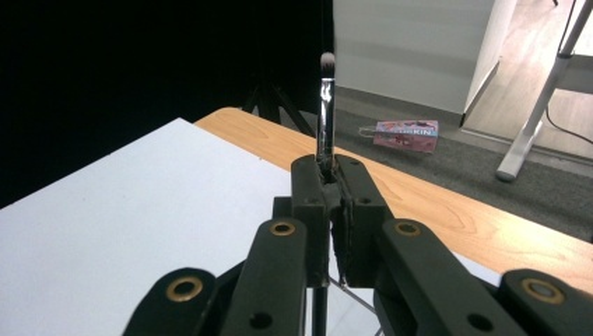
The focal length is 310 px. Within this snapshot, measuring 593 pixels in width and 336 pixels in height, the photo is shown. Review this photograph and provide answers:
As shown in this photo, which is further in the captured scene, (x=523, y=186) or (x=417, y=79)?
(x=417, y=79)

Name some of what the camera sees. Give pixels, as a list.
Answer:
- thin brush (325, 105)

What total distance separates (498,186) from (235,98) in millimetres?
1143

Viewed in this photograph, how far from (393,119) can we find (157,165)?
1.412 metres

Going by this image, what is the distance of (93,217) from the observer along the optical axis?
1.138ft

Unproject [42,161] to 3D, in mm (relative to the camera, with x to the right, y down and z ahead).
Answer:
(-716, -17, 852)

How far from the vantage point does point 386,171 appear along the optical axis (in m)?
0.397

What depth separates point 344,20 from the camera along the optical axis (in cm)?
158.9

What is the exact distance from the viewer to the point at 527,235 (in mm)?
305

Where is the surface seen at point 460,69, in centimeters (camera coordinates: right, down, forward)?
(75.8, -45.2, 139.0)

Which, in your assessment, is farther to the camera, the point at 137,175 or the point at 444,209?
the point at 137,175

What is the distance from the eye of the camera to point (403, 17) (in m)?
1.410

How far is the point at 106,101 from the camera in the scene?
0.929 meters

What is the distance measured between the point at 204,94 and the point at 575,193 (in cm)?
147.7

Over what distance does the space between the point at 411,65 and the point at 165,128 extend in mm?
1364

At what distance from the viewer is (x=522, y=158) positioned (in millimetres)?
1252

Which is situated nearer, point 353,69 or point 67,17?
point 67,17

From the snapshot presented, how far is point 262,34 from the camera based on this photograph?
1.295m
